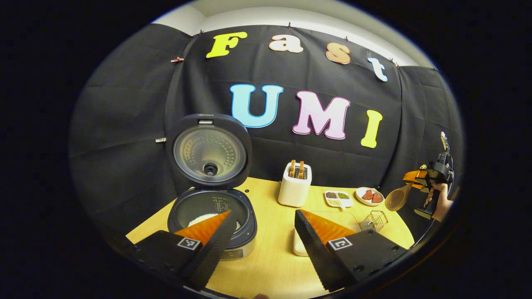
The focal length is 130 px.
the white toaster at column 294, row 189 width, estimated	5 inches.
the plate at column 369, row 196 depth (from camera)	22 inches.
